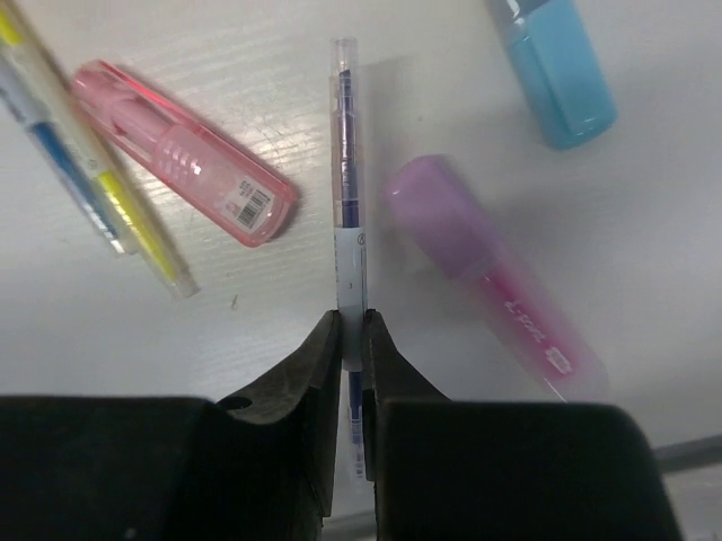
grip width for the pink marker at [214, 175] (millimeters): 24
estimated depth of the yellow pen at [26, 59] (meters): 0.152
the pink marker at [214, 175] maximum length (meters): 0.087
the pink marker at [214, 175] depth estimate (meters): 0.151
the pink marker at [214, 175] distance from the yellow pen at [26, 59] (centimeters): 7.7
